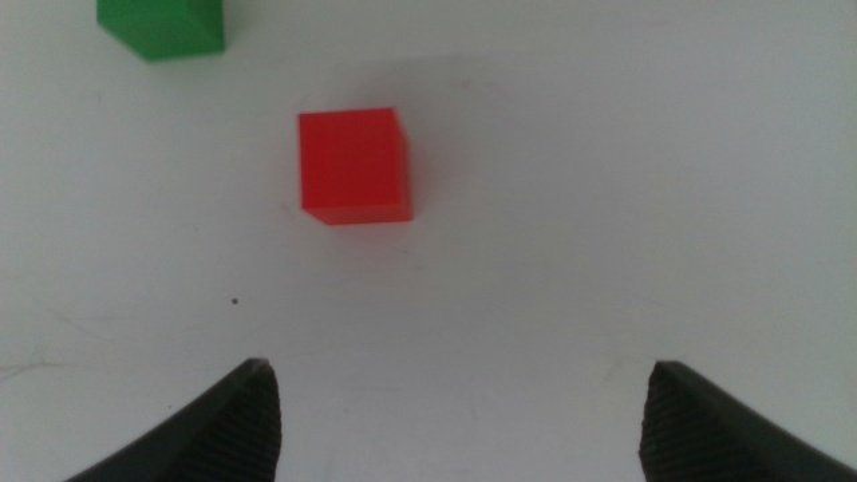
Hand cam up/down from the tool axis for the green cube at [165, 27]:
up
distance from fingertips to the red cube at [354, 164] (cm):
18.4
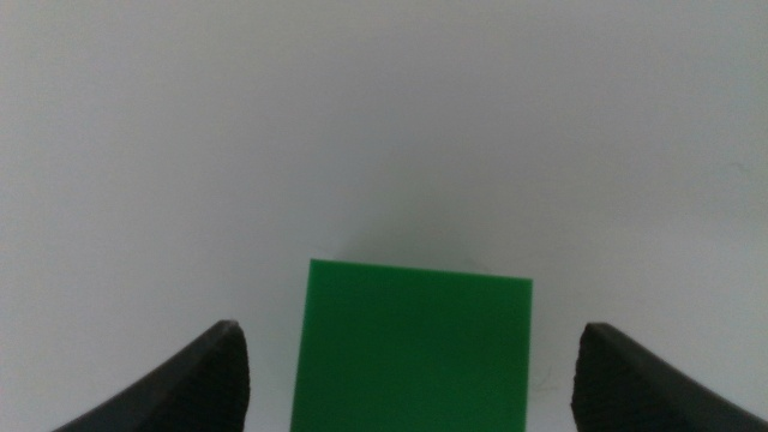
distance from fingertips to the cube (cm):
0.3
